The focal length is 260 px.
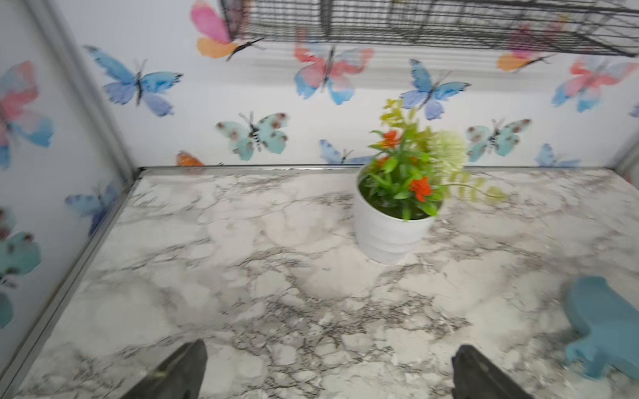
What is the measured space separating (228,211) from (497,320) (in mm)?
458

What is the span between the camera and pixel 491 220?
49.7 cm

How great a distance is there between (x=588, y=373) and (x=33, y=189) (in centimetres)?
82.4

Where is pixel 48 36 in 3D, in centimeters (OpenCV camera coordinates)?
(-41.1, -23.1, 41.0)

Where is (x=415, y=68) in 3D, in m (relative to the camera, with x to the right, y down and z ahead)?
(0.183, -0.233, 0.499)

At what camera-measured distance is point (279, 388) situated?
0.296 meters

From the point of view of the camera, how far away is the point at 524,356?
329 mm

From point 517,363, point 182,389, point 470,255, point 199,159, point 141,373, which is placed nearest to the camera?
point 182,389

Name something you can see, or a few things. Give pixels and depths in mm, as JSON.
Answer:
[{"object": "blue dustpan", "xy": [625, 332], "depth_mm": 347}]

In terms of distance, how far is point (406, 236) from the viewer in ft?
1.144

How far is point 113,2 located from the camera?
0.395m

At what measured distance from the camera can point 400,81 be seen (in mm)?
514

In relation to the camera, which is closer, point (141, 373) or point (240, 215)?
point (141, 373)

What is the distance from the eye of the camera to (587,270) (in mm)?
427

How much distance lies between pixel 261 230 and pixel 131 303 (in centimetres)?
20.2

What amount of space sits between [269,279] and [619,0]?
69.9 centimetres

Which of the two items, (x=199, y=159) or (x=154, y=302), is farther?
(x=199, y=159)

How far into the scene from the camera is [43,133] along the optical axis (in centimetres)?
43.2
